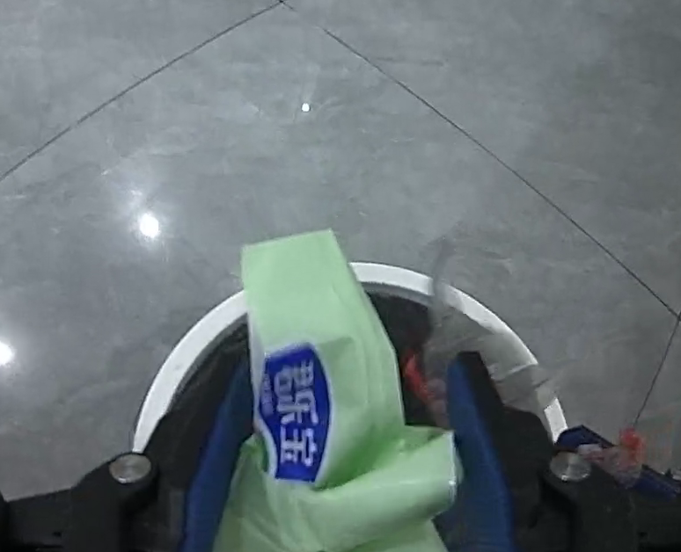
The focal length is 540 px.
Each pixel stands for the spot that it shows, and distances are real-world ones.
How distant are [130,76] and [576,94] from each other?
0.727 m

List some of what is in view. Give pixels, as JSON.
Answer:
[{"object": "light green tissue wrapper", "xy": [331, 335]}, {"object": "round white trash bin", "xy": [173, 380]}]

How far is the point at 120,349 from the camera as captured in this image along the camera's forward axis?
0.525 m

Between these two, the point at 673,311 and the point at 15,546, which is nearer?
the point at 15,546

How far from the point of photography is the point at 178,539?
2.74 inches

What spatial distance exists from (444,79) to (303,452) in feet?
2.547

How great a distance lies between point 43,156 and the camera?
0.596 metres

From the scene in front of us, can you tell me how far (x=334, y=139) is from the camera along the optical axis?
690mm

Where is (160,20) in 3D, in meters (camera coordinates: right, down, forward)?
(-0.279, -0.385, 0.728)

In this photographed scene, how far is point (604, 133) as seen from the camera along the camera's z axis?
811 mm

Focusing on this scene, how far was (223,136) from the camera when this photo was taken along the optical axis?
25.87 inches

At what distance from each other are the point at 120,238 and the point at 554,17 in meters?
0.913

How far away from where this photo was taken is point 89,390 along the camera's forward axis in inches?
19.71

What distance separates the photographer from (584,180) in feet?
2.469

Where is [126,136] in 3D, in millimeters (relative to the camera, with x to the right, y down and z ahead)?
(-272, -172, 630)

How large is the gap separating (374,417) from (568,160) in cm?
77.4

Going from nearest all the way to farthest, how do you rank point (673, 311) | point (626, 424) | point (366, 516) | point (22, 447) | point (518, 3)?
point (366, 516)
point (22, 447)
point (626, 424)
point (673, 311)
point (518, 3)

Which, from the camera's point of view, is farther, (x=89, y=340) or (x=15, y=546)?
(x=89, y=340)
